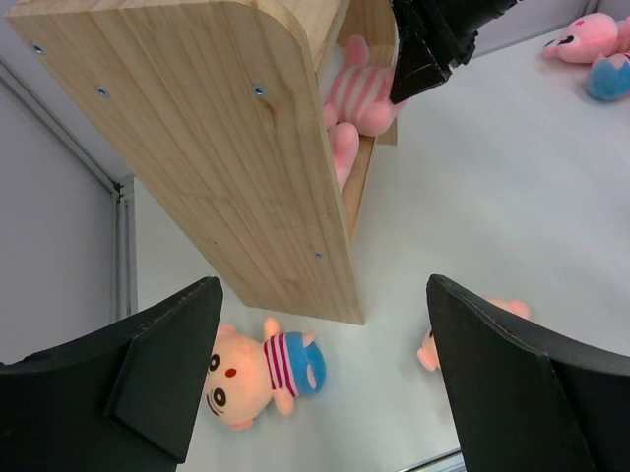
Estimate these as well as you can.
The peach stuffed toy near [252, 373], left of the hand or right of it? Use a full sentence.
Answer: To bring the tool in line with the peach stuffed toy near [252, 373], nudge it left.
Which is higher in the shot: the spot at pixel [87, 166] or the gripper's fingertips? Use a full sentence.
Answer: In the shot, the spot at pixel [87, 166] appears higher than the gripper's fingertips.
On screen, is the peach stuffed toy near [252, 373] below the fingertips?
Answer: Yes.
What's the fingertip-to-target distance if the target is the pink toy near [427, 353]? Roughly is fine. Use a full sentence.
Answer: Distance from the claw tips to the pink toy near [427, 353] is estimated at 39 centimeters.
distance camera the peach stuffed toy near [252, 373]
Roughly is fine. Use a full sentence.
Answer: The picture puts the peach stuffed toy near [252, 373] at a depth of 49 centimeters.
